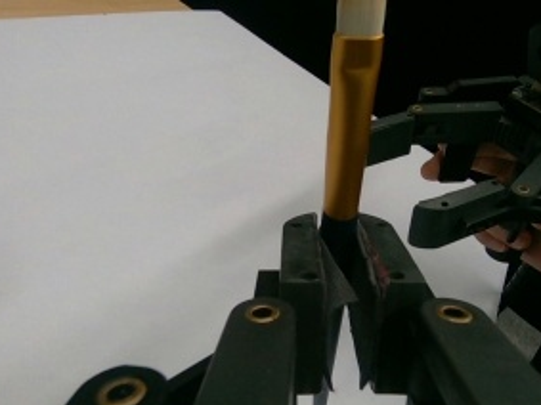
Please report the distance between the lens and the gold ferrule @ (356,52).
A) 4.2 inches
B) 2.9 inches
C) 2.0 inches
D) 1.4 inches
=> B
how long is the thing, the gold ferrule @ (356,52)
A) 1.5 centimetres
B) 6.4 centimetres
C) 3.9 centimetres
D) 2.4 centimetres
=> C
